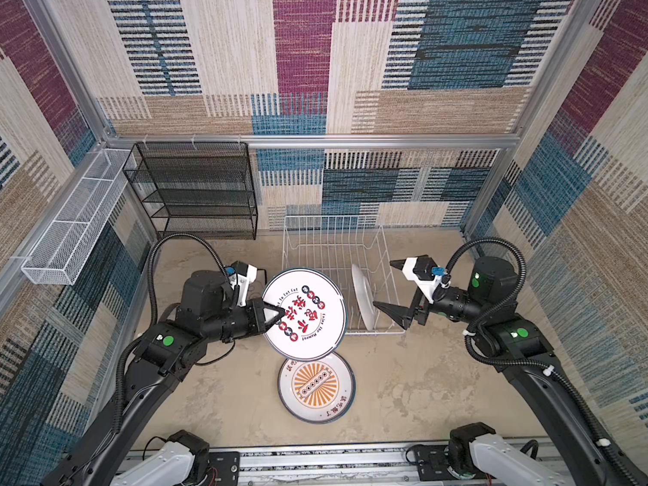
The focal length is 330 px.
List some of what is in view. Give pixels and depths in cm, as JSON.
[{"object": "black mesh shelf rack", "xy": [189, 191], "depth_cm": 111.7}]
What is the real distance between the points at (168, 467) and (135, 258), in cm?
76.2
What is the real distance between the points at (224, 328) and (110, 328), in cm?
60.5
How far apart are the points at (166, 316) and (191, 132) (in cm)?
63.1
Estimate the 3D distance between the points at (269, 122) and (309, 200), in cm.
31.5
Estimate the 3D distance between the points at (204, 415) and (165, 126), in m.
0.796
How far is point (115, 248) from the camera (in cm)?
101.2
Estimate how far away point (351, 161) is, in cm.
105.3
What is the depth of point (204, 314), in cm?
52.8
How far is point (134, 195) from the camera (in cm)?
109.6
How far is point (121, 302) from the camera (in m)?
1.044
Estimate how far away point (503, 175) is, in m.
1.048
